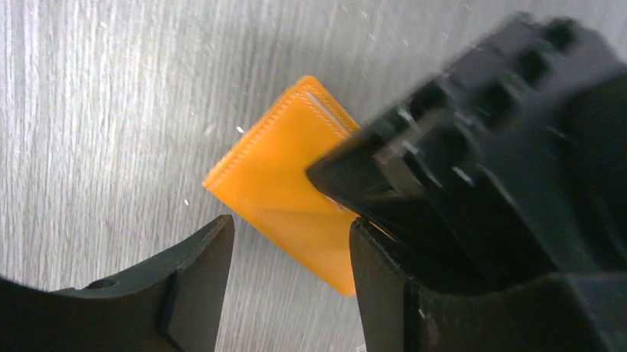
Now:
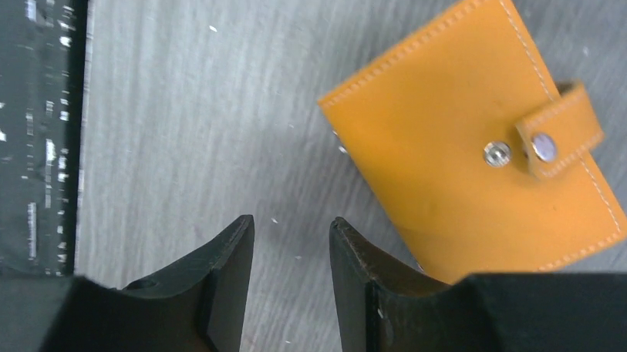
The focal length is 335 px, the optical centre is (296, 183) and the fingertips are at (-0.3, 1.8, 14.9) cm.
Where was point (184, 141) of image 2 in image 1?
[84, 136]
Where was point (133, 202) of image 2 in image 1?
[29, 206]
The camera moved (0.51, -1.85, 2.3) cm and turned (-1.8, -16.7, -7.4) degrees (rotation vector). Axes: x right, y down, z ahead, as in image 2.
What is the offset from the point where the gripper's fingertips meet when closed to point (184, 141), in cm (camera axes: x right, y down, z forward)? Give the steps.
Same point in image 1: (84, 136)
Lens distortion: small
With the camera's turn undone = (84, 136) rotated by (1.8, 16.7, 7.4) degrees = (209, 114)
Parallax in y = 114 − 141 = -27 px
Pixels from centre = 114 − 183 = -69 px
Depth = (focal length × move down − pixels from centre × move ahead) ÷ parallax = (335 × (-1.85) − (-69) × 2.3) ÷ (-27) = (-619.75 − (-158.7)) ÷ (-27) = -461.05 ÷ (-27) = 17.1 cm
Right of the camera = (x − centre x) × depth ÷ focal length = (184 − 296) × 17.1 ÷ 335 = -5.7 cm
Down from the camera = (y − centre y) × depth ÷ focal length = (141 − 183) × 17.1 ÷ 335 = -2.1 cm
Offset = (right, down, depth) − fingertips = (-5.7, -2.1, 17.1) − (-0.3, 1.8, 14.9) = (-5.4, -3.9, 2.2) cm
If I closed now, would that point be between the fingertips? no
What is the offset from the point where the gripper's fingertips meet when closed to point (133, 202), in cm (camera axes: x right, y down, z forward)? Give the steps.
Same point in image 1: (29, 206)
Lens distortion: small
With the camera's turn undone = (29, 206) rotated by (1.8, 16.7, 7.4) degrees = (162, 169)
Parallax in y = 169 − 202 = -33 px
Pixels from centre = 169 − 183 = -14 px
Depth = (focal length × move down − pixels from centre × move ahead) ÷ parallax = (335 × (-1.85) − (-14) × 2.3) ÷ (-33) = (-619.75 − (-32.2)) ÷ (-33) = -587.55 ÷ (-33) = 17.8 cm
Right of the camera = (x − centre x) × depth ÷ focal length = (133 − 296) × 17.8 ÷ 335 = -8.7 cm
Down from the camera = (y − centre y) × depth ÷ focal length = (202 − 183) × 17.8 ÷ 335 = 1.0 cm
Offset = (right, down, depth) − fingertips = (-8.7, 1.0, 17.8) − (-0.3, 1.8, 14.9) = (-8.4, -0.8, 2.9) cm
If I closed now, would that point be between the fingertips? no
